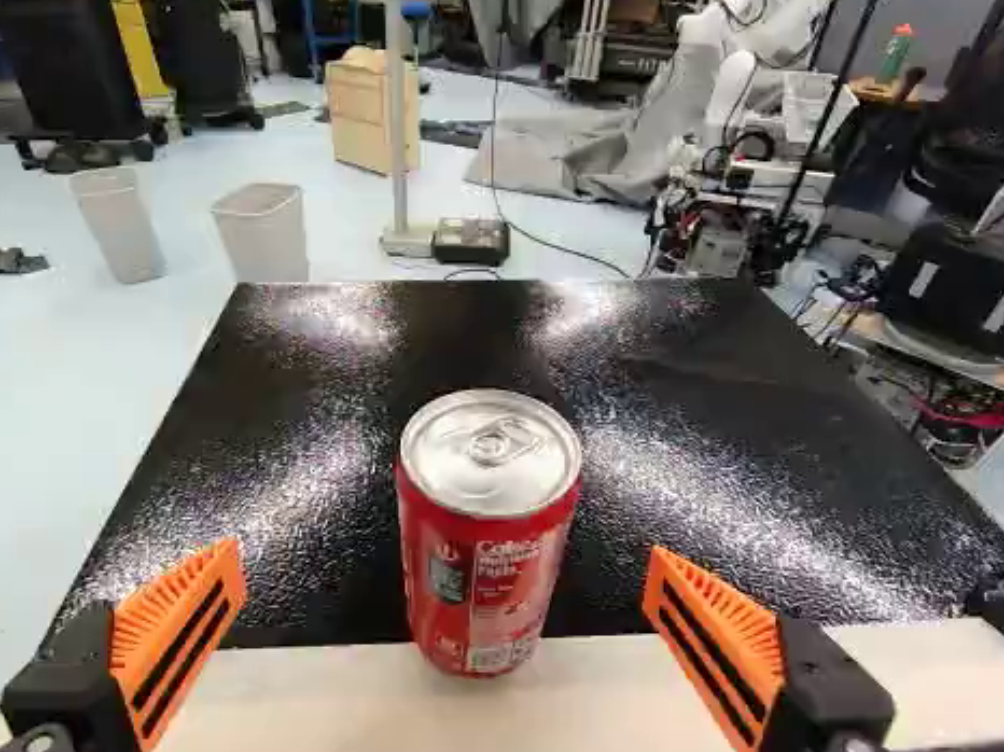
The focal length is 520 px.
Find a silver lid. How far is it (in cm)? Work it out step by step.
Position in the image: (487, 451)
Opposite edges: (401, 454), (580, 454)
Size in pixels = 580 − 401 = 179 px
True size ≈ 5.5 cm
Depth = focal length × true size ÷ size in pixels = 520 × 5.5 ÷ 179 = 16.0 cm
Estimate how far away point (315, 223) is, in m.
2.744
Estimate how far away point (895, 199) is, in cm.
231.3
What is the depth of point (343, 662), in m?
0.218
